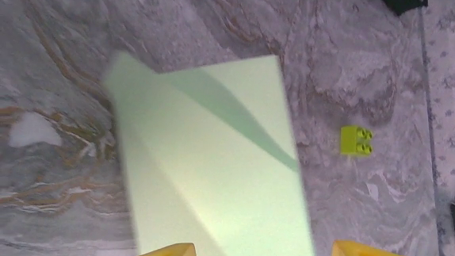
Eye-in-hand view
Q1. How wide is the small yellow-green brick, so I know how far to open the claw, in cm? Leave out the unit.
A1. 4

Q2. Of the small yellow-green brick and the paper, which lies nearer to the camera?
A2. paper

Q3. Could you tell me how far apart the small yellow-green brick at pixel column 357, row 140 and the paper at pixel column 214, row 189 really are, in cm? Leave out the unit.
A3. 23

